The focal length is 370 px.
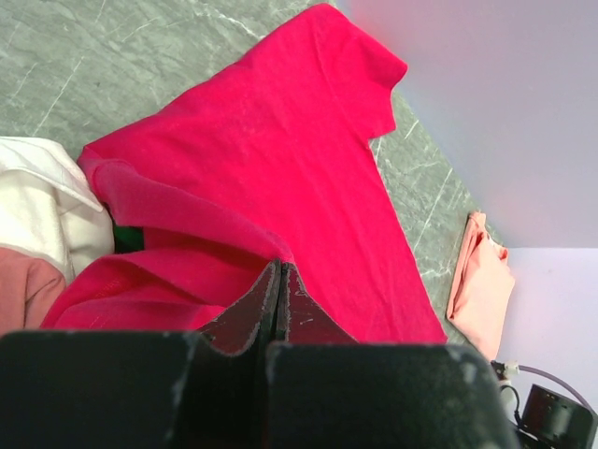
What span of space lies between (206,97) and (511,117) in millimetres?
496

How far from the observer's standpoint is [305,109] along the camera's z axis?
459mm

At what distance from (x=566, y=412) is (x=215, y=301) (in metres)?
0.475

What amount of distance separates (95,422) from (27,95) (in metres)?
0.327

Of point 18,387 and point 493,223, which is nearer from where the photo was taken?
point 18,387

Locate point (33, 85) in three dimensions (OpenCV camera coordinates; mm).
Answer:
(-201, -107, 275)

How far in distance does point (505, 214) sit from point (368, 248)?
47.3 cm

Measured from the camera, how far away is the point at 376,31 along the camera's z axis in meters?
0.537

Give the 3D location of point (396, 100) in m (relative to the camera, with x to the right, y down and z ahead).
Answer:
(0.166, -0.212, 0.612)

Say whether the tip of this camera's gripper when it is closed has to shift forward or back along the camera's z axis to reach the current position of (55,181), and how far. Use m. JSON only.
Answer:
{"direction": "forward", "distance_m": 0.049}

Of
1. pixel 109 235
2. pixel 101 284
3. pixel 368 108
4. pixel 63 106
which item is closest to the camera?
pixel 101 284

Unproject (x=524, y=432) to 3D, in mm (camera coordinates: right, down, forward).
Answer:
(294, 266, 468)

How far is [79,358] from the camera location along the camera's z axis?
32 millimetres

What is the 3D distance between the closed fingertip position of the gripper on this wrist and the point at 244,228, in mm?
52

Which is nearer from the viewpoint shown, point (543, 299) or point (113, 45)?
point (113, 45)

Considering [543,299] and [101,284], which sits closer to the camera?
[101,284]

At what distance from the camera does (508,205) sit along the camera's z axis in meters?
0.792

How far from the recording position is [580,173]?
0.641 metres

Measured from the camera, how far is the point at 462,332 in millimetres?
723

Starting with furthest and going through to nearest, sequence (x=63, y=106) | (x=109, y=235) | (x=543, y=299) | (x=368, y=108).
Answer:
(x=543, y=299), (x=368, y=108), (x=63, y=106), (x=109, y=235)

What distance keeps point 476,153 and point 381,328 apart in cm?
38.7

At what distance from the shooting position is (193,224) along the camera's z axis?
0.677 feet

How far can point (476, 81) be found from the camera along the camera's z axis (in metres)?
0.553

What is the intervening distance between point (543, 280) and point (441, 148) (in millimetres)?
438

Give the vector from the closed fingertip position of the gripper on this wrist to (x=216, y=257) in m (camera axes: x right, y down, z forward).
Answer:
(-0.043, 0.001, 0.071)

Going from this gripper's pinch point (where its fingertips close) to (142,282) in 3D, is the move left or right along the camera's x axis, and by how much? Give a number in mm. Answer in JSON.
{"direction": "left", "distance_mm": 93}

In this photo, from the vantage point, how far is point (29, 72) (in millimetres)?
273
